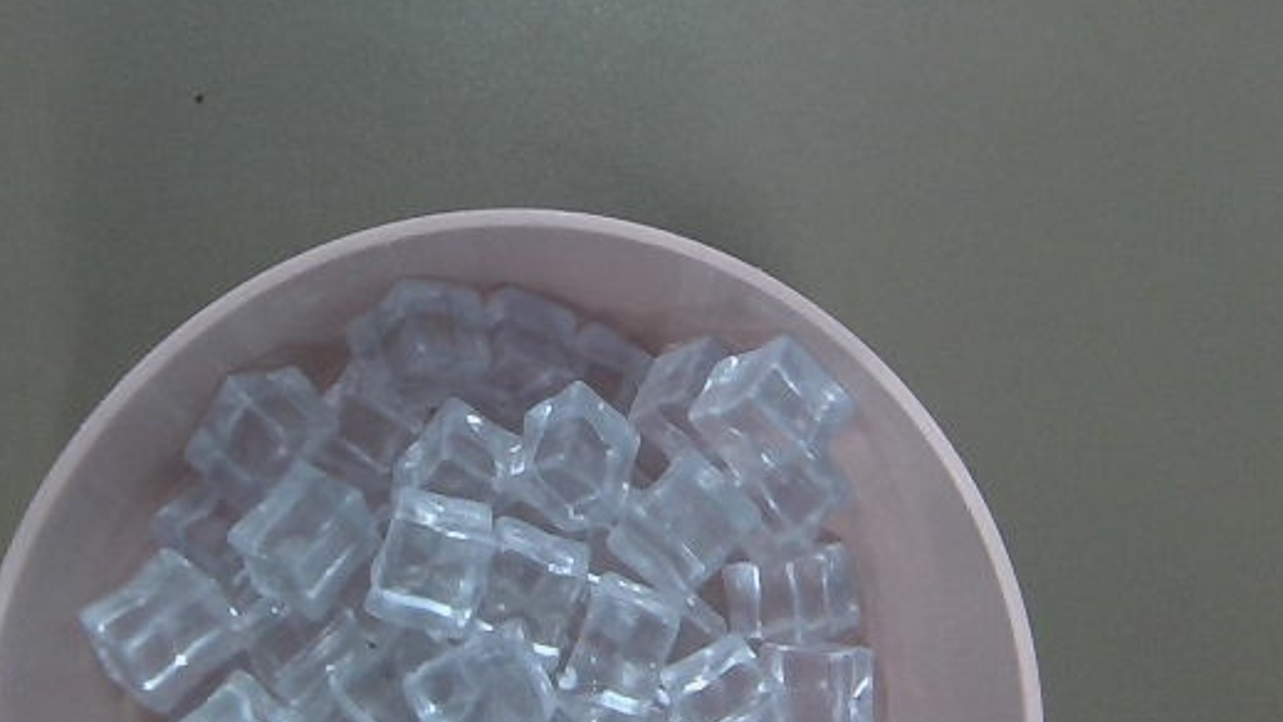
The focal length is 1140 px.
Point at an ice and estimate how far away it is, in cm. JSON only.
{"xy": [161, 634], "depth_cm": 23.8}
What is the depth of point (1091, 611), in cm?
32.2
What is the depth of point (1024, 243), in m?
0.33
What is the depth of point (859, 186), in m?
0.33
